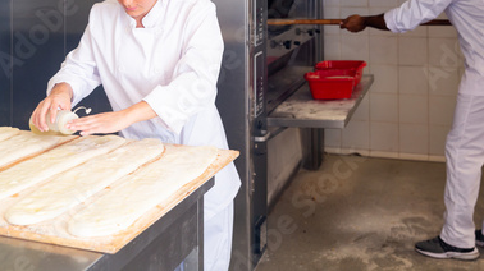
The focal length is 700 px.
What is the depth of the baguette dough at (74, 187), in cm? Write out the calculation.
Opposite edges: (10, 223), (157, 140)
Actual span ≈ 39.6 cm
Span in the image = √((157 − 10)² + (223 − 140)²) = 169 px
Depth = focal length × actual span / span in the image = 700 × 39.6 / 169 = 164.0 cm
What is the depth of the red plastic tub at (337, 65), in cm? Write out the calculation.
Opposite edges: (316, 63), (360, 78)
Actual span ≈ 27.0 cm
Span in the image = √((360 − 316)² + (78 − 63)²) = 46 px
Depth = focal length × actual span / span in the image = 700 × 27.0 / 46 = 410.9 cm
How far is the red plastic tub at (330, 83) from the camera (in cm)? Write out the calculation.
Opposite edges: (306, 80), (356, 80)
Actual span ≈ 24.9 cm
Span in the image = 356 − 306 = 50 px
Depth = focal length × actual span / span in the image = 700 × 24.9 / 50 = 348.6 cm
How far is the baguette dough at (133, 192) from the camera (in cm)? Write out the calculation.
Opposite edges: (79, 237), (206, 146)
Actual span ≈ 35.6 cm
Span in the image = √((206 − 79)² + (237 − 146)²) = 156 px
Depth = focal length × actual span / span in the image = 700 × 35.6 / 156 = 159.7 cm
